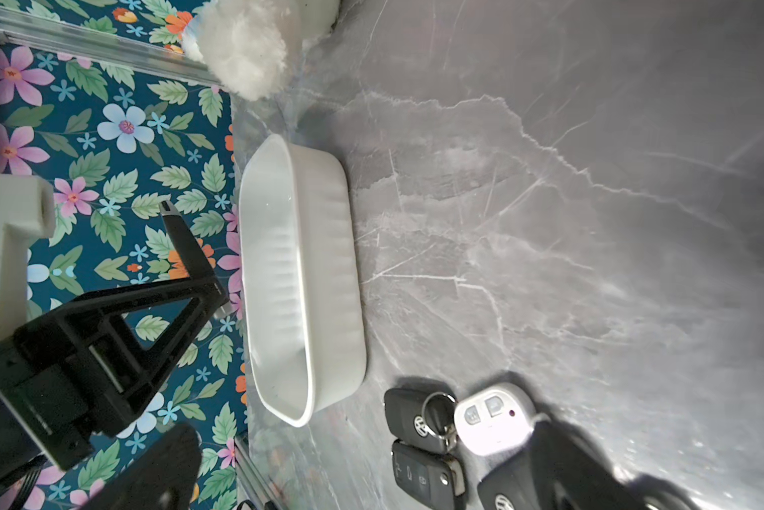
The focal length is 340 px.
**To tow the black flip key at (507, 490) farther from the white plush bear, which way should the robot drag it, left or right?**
right

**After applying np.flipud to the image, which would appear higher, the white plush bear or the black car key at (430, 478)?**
the black car key

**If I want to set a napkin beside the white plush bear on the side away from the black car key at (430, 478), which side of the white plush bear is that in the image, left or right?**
left

